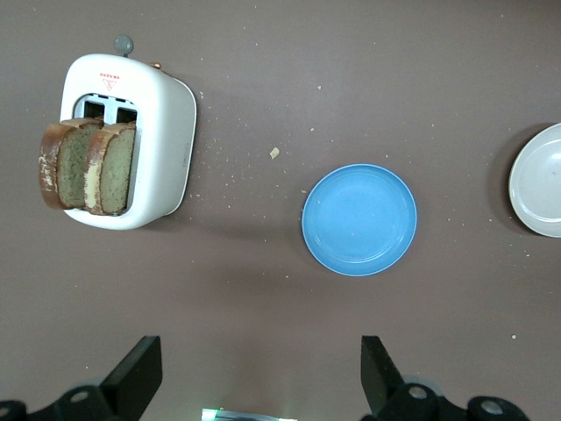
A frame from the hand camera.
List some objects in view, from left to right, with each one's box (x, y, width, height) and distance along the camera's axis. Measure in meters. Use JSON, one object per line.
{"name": "bread slice", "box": [39, 118, 64, 91], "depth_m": 0.367}
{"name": "white toaster", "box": [60, 54, 136, 176], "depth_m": 0.432}
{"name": "bread slice", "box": [84, 122, 52, 93], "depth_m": 0.372}
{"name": "blue plate", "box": [302, 164, 115, 112], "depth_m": 0.606}
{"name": "white plate", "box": [509, 124, 52, 114], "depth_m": 0.580}

